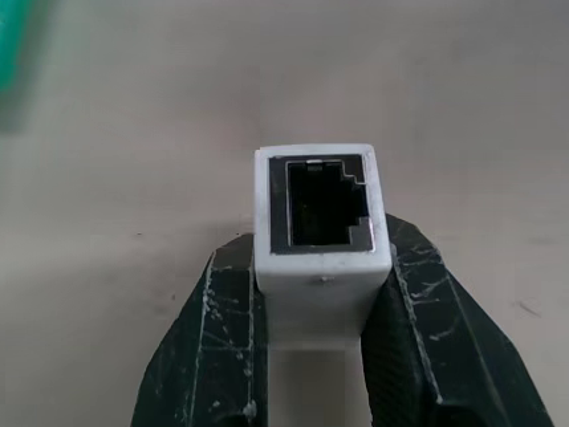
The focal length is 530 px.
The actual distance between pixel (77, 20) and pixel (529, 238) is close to 13 cm.
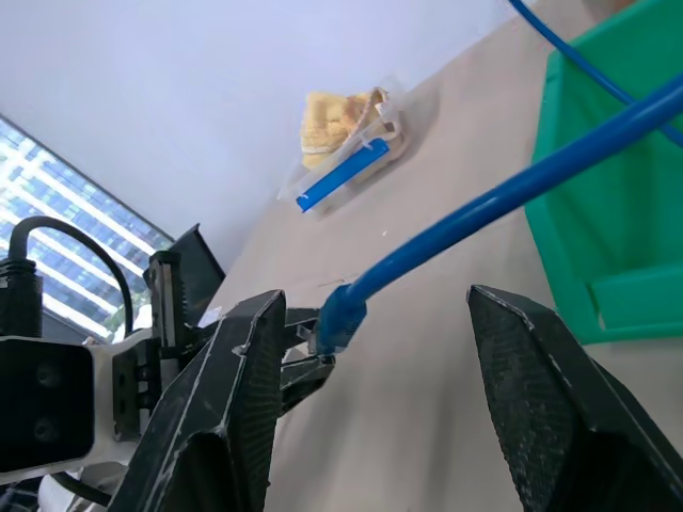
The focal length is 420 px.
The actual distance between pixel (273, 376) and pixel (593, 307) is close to 15 cm.
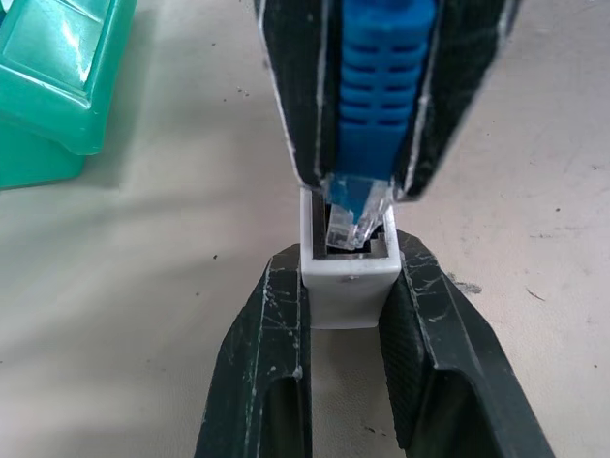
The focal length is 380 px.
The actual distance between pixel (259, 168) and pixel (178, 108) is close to 4 cm.
